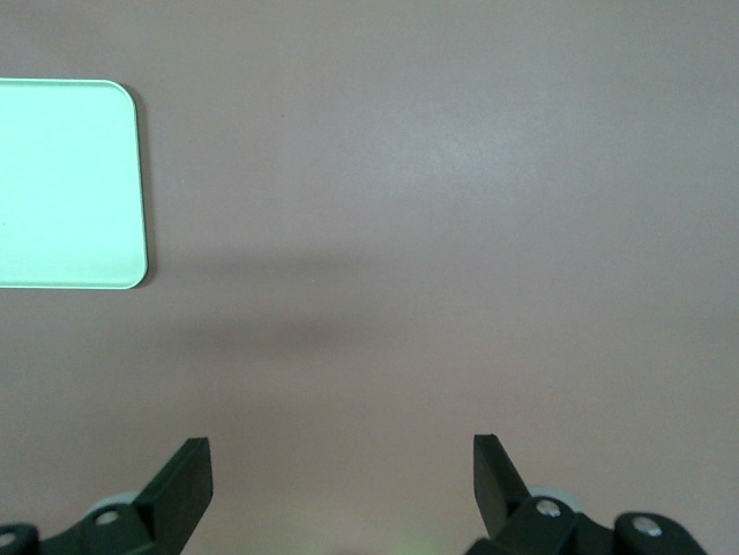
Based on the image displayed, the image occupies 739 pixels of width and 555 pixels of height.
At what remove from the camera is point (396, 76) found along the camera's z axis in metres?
0.551

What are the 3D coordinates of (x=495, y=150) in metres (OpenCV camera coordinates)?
(0.157, -0.163, 0.567)

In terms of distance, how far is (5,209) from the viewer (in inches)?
23.20

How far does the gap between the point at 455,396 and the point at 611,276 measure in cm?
26.6

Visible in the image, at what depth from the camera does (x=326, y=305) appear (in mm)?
610

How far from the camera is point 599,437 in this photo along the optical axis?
0.641m

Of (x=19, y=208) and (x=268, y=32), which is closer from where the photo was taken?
(x=268, y=32)

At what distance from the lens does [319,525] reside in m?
0.677

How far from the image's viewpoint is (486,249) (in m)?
0.591

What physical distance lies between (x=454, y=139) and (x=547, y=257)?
198mm

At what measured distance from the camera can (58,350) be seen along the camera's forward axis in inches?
24.79

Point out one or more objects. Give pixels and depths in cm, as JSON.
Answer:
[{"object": "tray", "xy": [68, 184], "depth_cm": 58.2}]

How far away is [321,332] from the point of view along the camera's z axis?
0.618 m

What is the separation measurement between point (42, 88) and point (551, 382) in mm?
775

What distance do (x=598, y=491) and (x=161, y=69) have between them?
84.0cm

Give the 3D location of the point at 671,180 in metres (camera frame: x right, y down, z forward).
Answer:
(0.385, -0.127, 0.570)

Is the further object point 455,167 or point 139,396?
point 139,396
